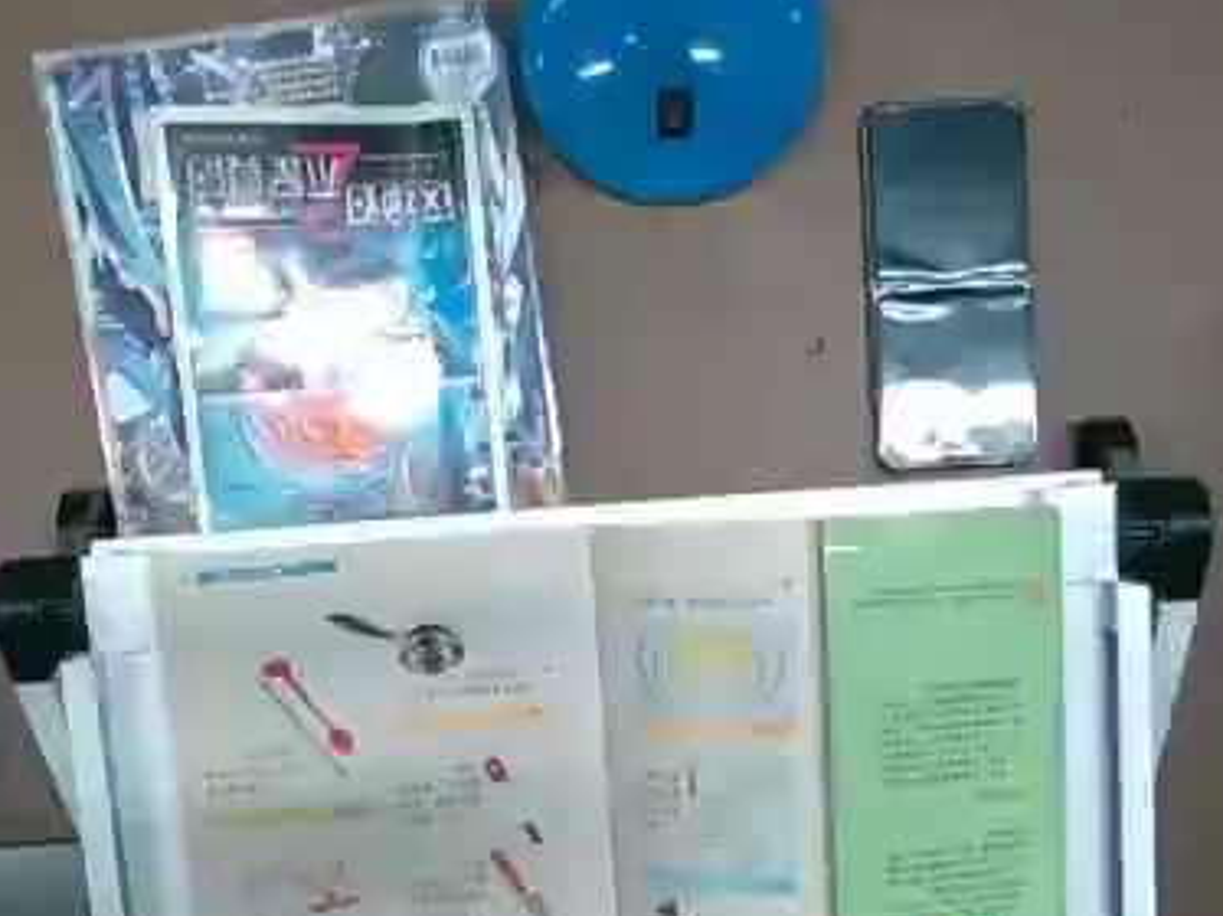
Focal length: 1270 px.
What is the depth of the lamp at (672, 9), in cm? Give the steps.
Real span ≈ 13.7 cm
Edge pixels: (521, 9), (825, 9)
Span in the image = 825 − 521 = 304 px
Distance = focal length × real span ÷ span in the image = 1270 × 13.7 ÷ 304 = 57.2 cm
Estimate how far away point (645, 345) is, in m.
0.593
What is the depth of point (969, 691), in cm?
44.3
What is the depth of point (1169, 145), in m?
0.581
